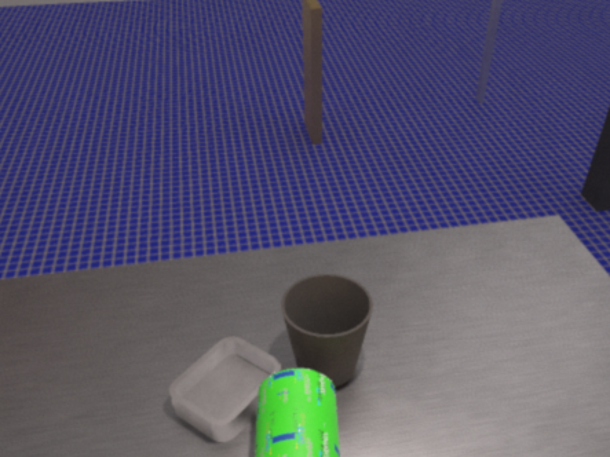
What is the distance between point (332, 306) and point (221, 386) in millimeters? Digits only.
143
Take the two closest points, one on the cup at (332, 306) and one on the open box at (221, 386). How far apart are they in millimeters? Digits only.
17
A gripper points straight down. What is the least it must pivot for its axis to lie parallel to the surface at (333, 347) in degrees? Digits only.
9
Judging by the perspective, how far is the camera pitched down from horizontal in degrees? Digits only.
36
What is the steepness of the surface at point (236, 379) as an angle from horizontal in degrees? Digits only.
0
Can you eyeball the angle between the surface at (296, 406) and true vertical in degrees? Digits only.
89
